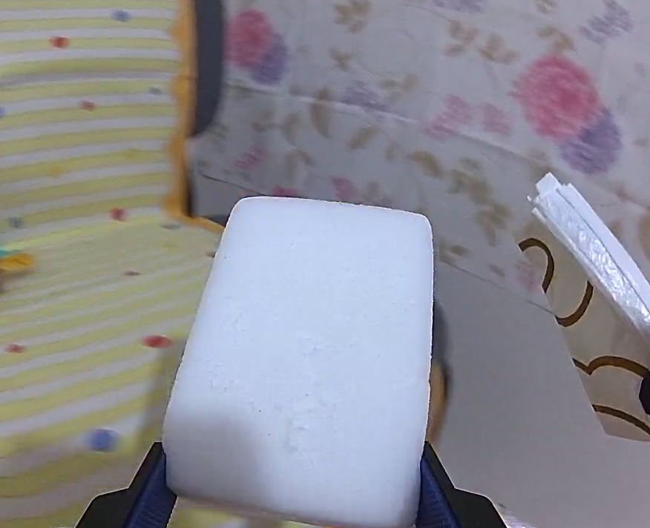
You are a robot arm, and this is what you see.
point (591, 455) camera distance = 576 mm
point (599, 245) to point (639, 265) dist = 440 mm
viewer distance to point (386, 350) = 117 mm
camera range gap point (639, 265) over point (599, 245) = 328 mm
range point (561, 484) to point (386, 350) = 701 mm
